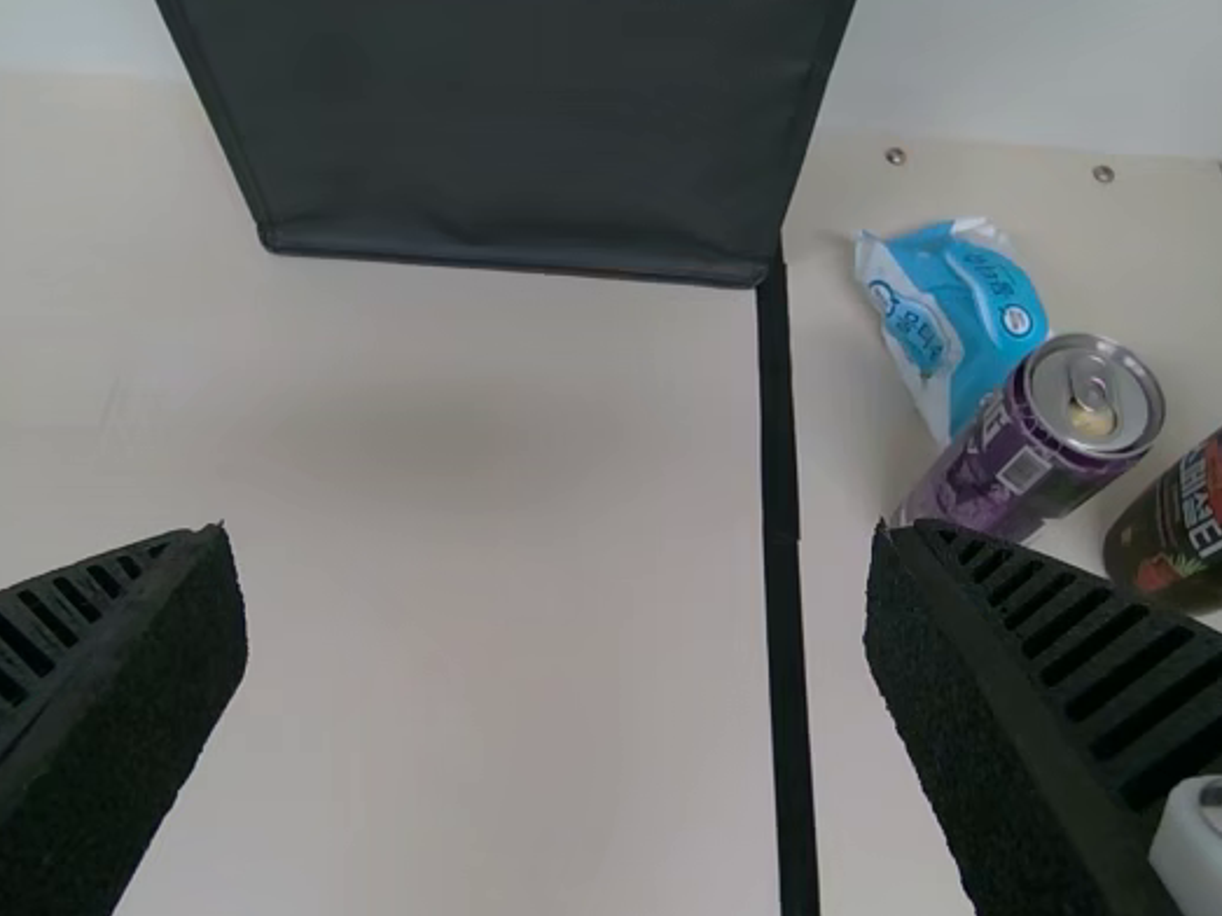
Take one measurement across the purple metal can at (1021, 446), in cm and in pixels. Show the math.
True size ≈ 5.1 cm
Opposite edges: (982, 409), (1081, 502)
Size in the image = √((1081 − 982)² + (502 − 409)²) = 136 px
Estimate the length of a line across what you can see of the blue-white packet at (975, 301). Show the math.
True size ≈ 7.8 cm
Opposite edges: (889, 345), (1027, 276)
Size in the image = √((1027 − 889)² + (345 − 276)²) = 154 px
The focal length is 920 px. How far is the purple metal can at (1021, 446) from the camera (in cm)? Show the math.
Distance = focal length × true size ÷ size in the image = 920 × 5.1 ÷ 136 = 34.5 cm
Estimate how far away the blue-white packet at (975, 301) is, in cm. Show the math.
Distance = focal length × true size ÷ size in the image = 920 × 7.8 ÷ 154 = 46.6 cm
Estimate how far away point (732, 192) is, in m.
0.471
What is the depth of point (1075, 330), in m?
0.540
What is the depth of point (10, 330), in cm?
48.5
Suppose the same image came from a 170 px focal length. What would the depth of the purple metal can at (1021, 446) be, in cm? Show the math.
Distance = focal length × true size ÷ size in the image = 170 × 5.1 ÷ 136 = 6.4 cm
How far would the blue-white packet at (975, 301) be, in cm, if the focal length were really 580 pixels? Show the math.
Distance = focal length × true size ÷ size in the image = 580 × 7.8 ÷ 154 = 29.4 cm
